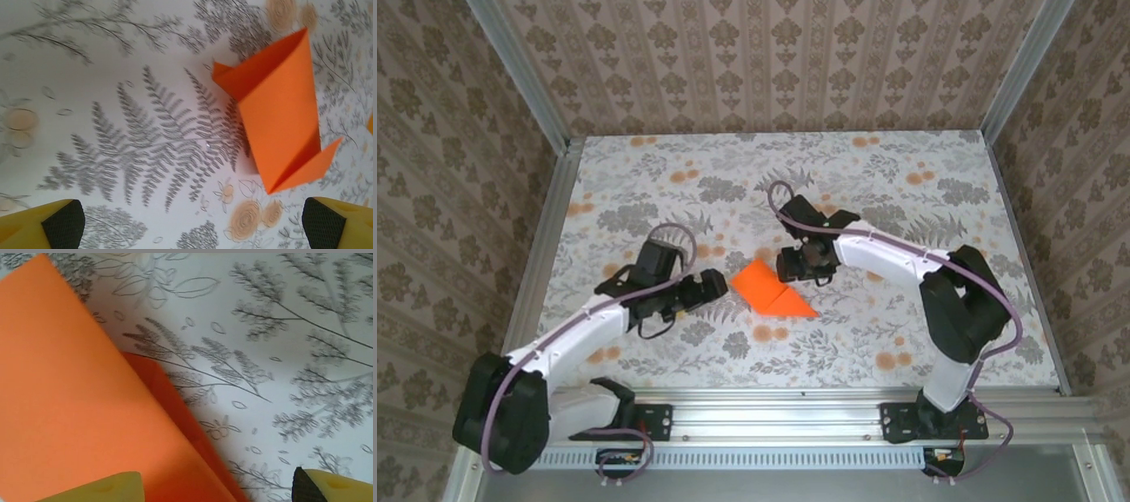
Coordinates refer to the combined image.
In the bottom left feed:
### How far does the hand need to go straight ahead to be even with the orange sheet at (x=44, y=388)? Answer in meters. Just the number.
0.04

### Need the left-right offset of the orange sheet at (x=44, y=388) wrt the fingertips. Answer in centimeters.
left: 7

